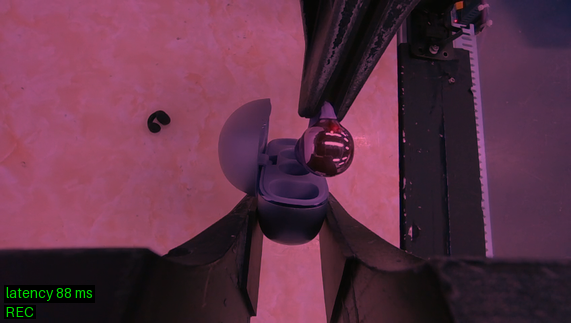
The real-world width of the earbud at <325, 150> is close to 1.8 centimeters.
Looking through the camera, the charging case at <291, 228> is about 10.6 centimeters away.
